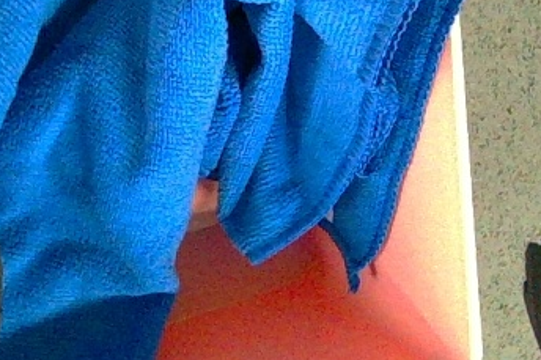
How do I reposition the tool tip sideways and up or down so it's aimed at the bin at (327, 359)? Answer: 3.8 cm to the right, 12.5 cm down
distance camera the bin at (327, 359) Answer: around 23.1 cm
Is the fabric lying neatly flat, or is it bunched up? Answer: The fabric is bunched up and hanging in loose folds.
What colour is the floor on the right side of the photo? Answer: The floor is a speckled greyish-beige.
Tell me whether the towel at (156, 107) is left or right of the end effector. Answer: left
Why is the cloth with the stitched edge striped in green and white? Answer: The cloth isn't striped in green and white; it is plain blue.
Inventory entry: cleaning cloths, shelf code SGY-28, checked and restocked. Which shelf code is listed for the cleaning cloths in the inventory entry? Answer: The listed shelf code is SGY-28.
